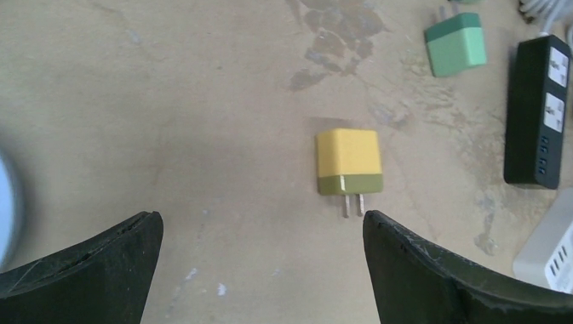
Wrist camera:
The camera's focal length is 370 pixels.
estimated 3D distance, the spot at pixel (247, 242) to the spot at pixel (560, 88): 37 cm
depth of the spot at pixel (139, 145): 20 cm
the spot at pixel (202, 86) camera depth: 22 cm
depth to the spot at pixel (261, 99): 24 cm
d(the spot at pixel (552, 280), the spot at pixel (298, 191)): 29 cm
measured depth of the spot at pixel (298, 191): 25 cm
distant one of the spot at pixel (560, 88), the spot at pixel (247, 242): the spot at pixel (560, 88)
the spot at pixel (552, 280) depth estimate: 36 cm
